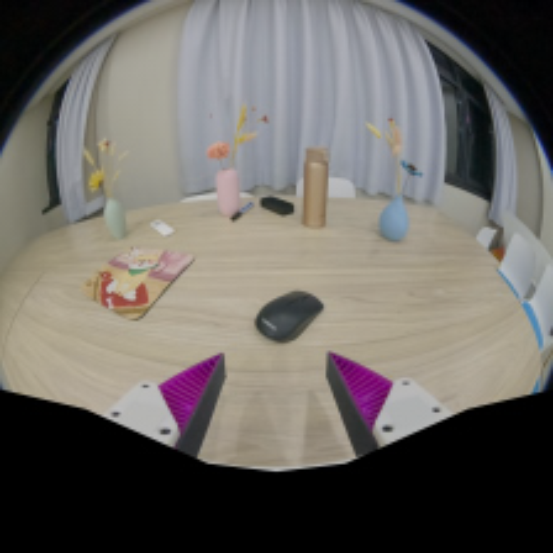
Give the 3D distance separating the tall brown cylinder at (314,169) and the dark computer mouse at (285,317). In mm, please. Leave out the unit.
379

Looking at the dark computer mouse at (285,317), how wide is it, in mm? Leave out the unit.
53

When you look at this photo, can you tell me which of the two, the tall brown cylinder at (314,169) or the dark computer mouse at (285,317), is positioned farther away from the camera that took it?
tall brown cylinder

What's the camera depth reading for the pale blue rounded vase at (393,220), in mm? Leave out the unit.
481

